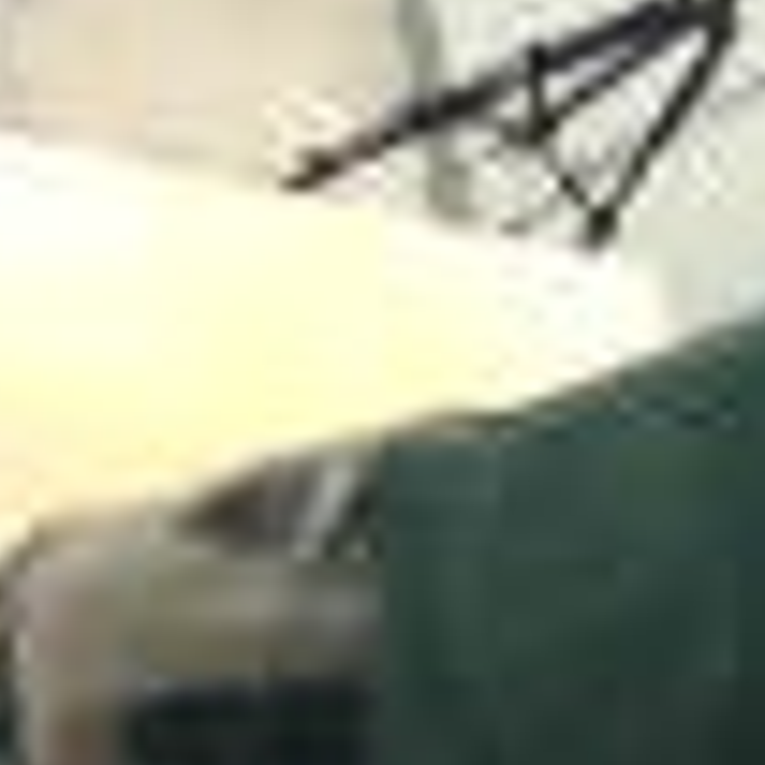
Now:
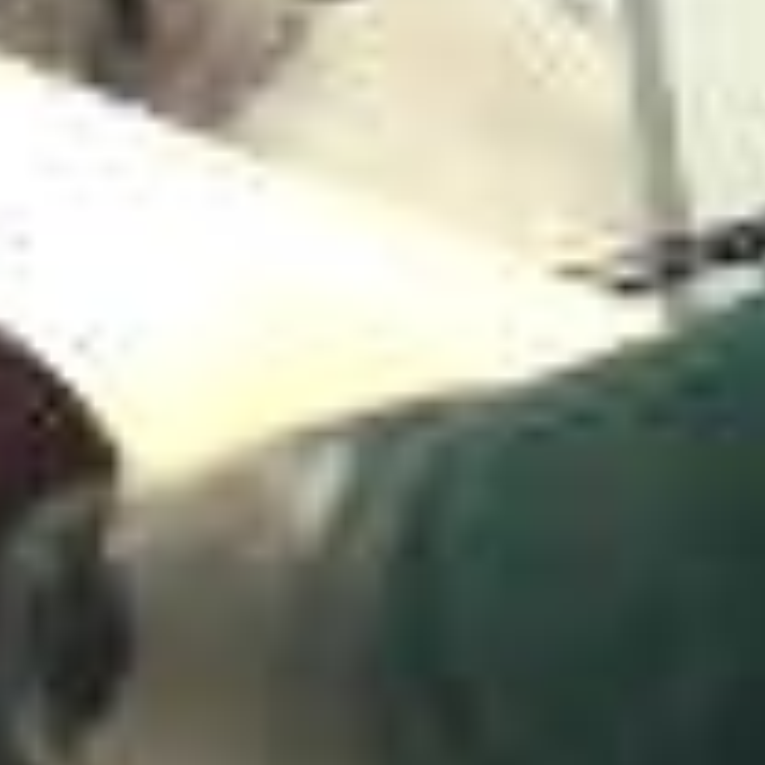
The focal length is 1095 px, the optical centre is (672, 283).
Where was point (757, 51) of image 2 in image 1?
out of view
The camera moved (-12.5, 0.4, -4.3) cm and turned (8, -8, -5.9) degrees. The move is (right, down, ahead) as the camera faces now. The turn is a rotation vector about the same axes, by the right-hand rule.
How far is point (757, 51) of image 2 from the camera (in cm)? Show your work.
Same point in image 1: out of view, so can't triangulate
Depth ≈ 205.9 cm
